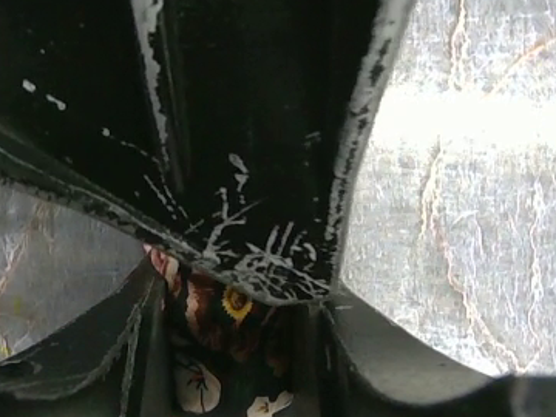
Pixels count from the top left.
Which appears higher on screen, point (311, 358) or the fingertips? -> the fingertips
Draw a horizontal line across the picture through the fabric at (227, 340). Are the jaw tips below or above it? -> above
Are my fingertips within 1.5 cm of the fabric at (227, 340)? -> no
